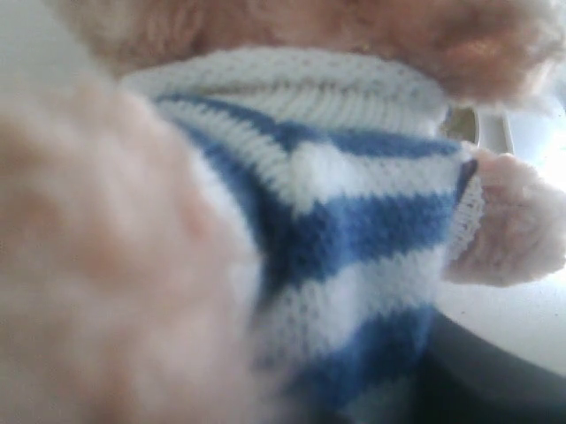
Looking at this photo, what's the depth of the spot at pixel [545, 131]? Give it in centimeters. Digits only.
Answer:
53.7
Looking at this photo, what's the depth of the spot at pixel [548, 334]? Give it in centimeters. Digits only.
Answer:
37.9
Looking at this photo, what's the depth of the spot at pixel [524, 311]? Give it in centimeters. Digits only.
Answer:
37.6
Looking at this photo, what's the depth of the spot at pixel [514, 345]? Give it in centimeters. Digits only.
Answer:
35.2
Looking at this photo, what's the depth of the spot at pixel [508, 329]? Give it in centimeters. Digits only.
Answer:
35.6
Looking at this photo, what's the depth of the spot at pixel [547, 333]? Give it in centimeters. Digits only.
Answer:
37.9
